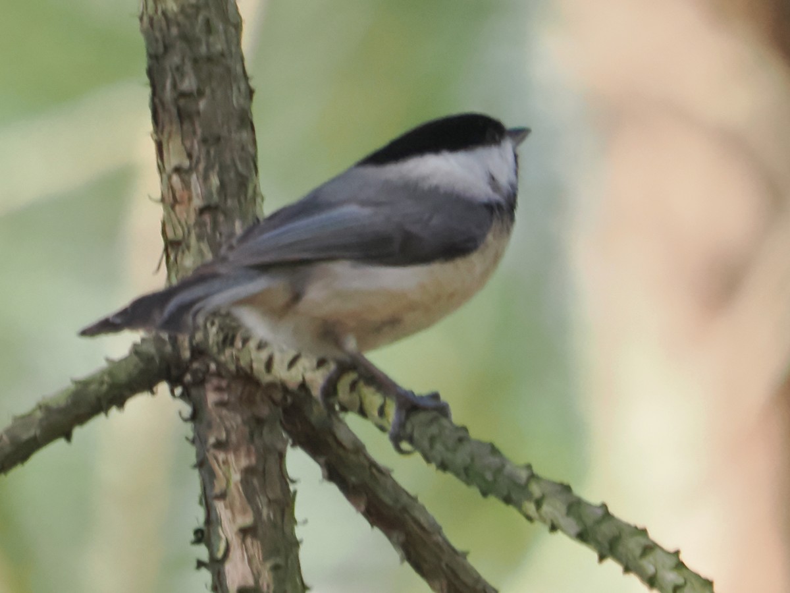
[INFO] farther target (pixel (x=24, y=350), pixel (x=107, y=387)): pixel (x=24, y=350)
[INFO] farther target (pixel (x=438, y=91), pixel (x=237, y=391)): pixel (x=438, y=91)
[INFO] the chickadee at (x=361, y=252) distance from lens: 28.9 cm
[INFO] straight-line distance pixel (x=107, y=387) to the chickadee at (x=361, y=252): 6.5 cm
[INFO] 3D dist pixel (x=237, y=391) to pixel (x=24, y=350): 8.7 cm
